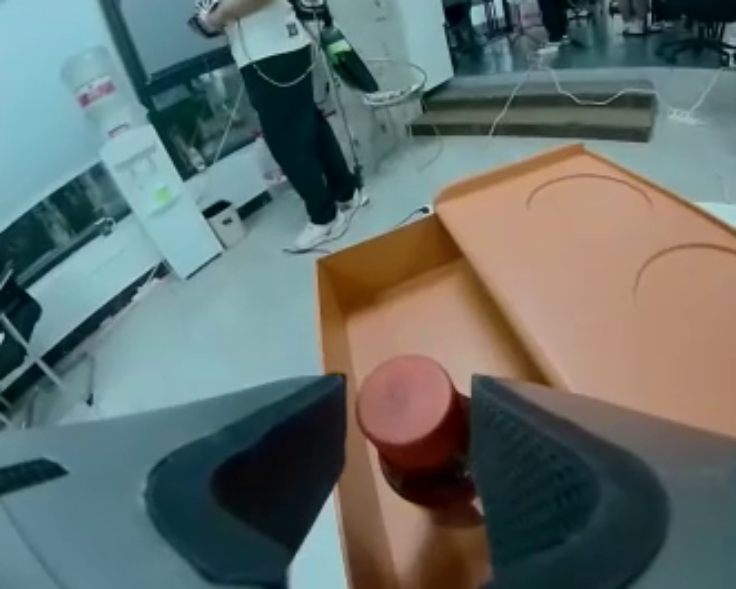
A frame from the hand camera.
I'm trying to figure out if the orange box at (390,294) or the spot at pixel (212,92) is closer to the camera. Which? The orange box at (390,294) is nearer.
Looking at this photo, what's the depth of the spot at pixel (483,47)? Around 10.7 ft.
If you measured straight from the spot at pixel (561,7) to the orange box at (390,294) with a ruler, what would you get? Around 13.7 ft.
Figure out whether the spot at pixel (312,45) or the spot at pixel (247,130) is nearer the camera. Pretty sure it's the spot at pixel (312,45).
